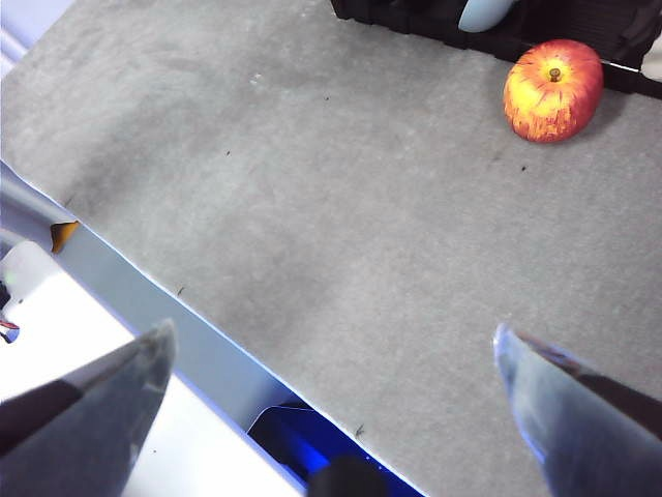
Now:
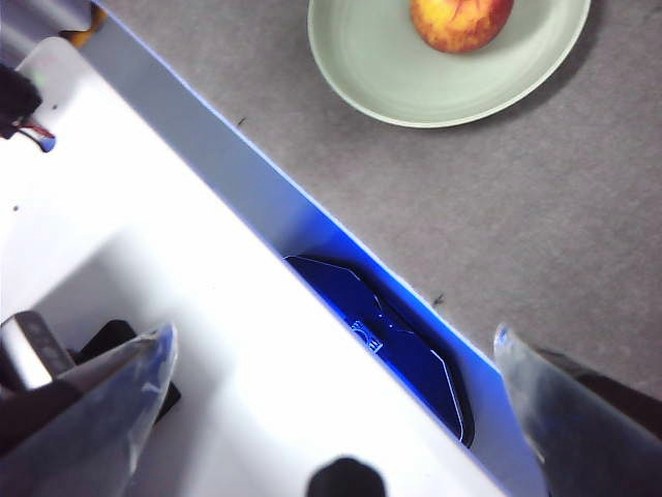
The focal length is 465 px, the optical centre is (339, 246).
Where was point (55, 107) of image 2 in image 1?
[21, 301]
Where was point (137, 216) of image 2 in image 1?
hidden
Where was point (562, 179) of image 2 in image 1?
[446, 303]
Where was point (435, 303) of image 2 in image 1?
[358, 434]
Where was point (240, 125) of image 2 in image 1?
[180, 294]
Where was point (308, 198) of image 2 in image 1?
[242, 350]
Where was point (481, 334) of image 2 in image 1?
[400, 459]
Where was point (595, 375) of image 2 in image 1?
on the gripper
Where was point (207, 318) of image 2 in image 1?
[151, 483]
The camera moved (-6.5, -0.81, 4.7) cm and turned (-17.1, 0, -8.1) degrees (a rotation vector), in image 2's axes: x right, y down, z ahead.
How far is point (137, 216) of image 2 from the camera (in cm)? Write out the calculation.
Match in image 1: hidden, so can't triangulate
Depth ≈ 40.3 cm
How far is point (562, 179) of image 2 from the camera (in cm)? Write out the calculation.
Match in image 1: (446, 303)
Lens distortion: small
Without the rotation = (446, 303) rotated by (17.1, 0, 8.1) degrees = (447, 178)
Shift in x = 447 - 562 = -115 px
Pixels from centre = 447 - 339 = 108 px
Depth = (focal length × move right - pixels from centre × move ahead) / shift = (465 × (-6.5) - 108 × 4.7) / (-115) = (-3022.5 - 507.6) / (-115) = -3530.1 / (-115) = 30.7 cm
